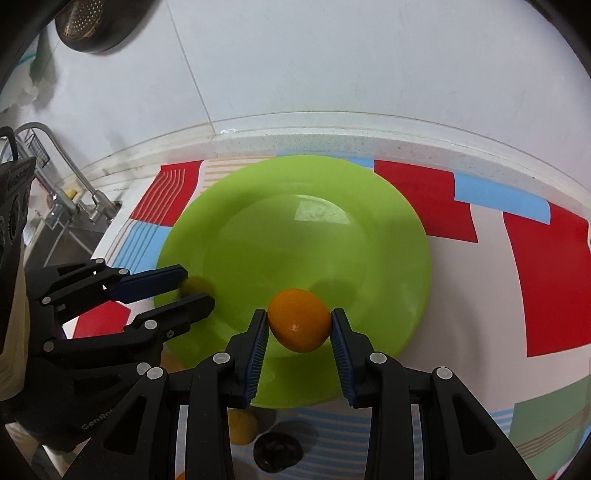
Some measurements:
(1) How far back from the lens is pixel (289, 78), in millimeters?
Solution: Estimated at 166 mm.
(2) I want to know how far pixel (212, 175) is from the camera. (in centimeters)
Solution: It's 24.3 cm away.
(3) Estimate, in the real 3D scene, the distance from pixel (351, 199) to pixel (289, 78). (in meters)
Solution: Around 0.131 m, point to point.
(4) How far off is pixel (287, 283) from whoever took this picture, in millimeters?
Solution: Roughly 161 mm.
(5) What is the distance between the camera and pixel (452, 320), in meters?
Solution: The depth is 0.130 m.
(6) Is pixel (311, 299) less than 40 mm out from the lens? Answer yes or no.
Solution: No
